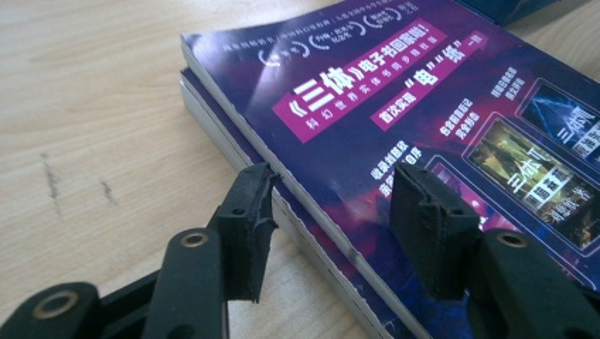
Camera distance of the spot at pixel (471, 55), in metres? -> 0.184
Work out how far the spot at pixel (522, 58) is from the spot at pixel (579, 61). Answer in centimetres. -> 12.1
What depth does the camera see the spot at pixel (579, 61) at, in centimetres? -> 25.5
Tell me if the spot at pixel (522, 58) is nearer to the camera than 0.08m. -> No
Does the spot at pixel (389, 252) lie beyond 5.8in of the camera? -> No
